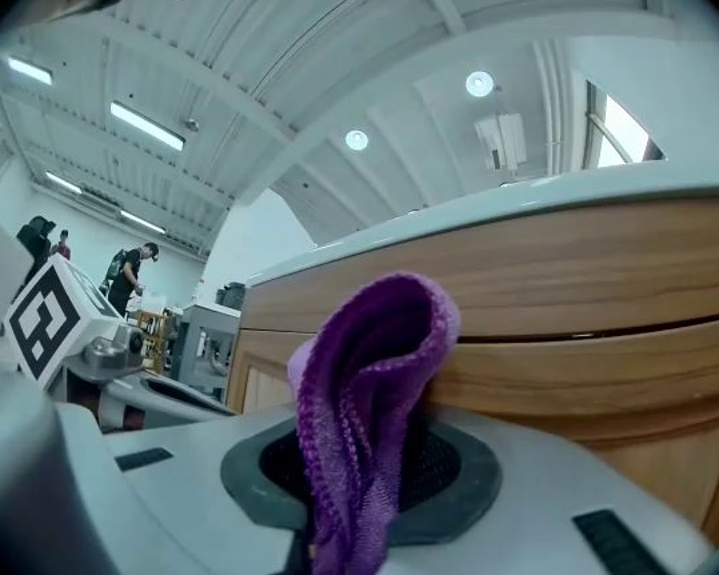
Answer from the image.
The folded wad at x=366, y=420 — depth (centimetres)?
I'd estimate 6.8 cm.

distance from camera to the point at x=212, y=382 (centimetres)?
Maybe 81.5 cm.

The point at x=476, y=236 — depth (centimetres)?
Roughly 11.2 cm from the viewpoint.

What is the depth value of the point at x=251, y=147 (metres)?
2.136 m or so.

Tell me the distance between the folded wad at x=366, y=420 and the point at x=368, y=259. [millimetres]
The distance is about 121 mm.

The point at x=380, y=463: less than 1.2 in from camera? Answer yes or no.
No.

